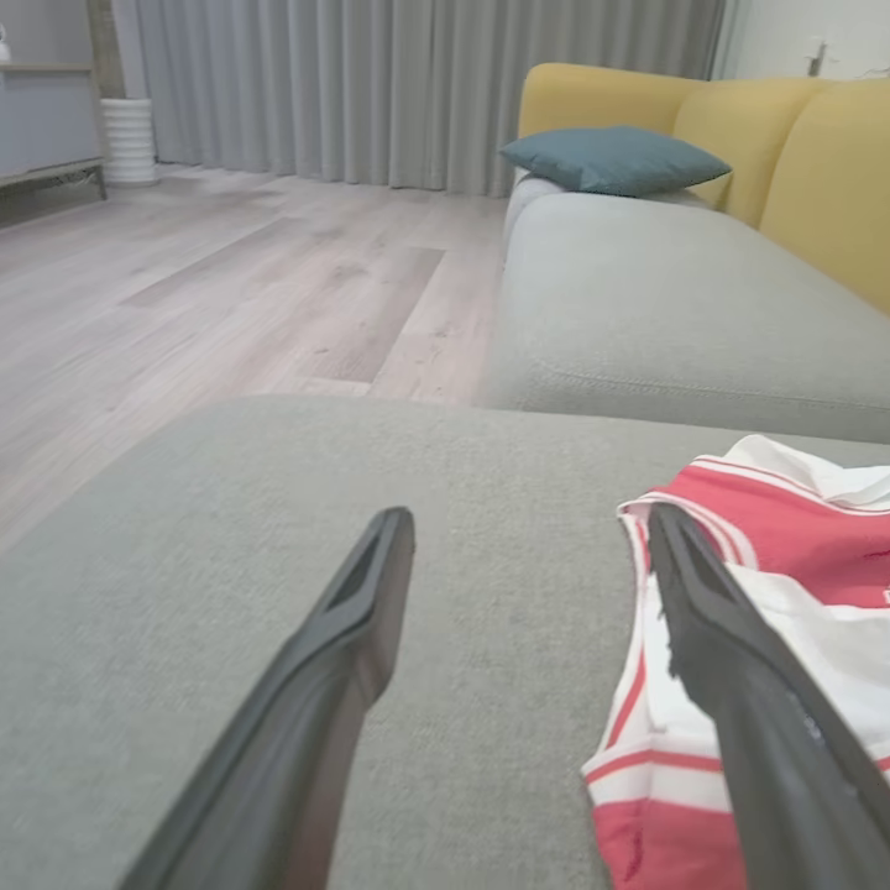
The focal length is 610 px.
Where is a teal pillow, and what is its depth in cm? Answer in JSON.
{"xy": [628, 162], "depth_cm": 153.2}
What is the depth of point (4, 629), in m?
0.24
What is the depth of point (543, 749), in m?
0.20
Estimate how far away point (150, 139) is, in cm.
273.9
